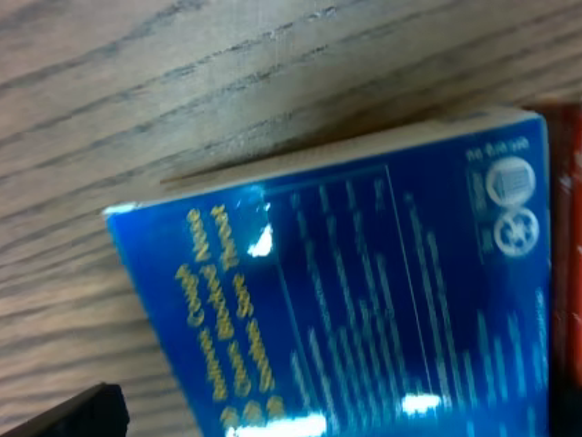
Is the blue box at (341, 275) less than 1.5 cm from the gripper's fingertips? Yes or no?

No.

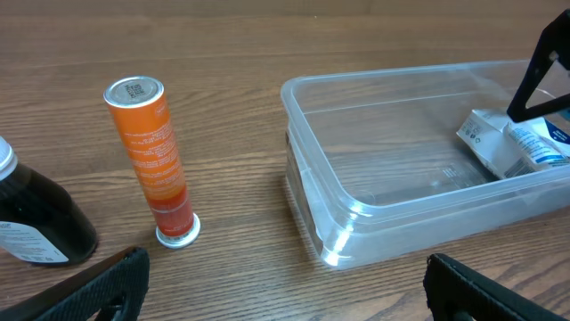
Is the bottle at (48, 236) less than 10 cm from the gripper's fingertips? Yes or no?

No.

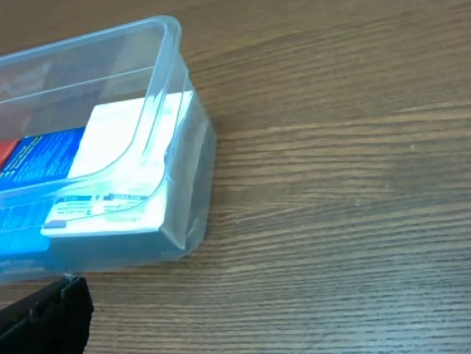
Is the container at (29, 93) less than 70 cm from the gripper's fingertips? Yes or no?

Yes.

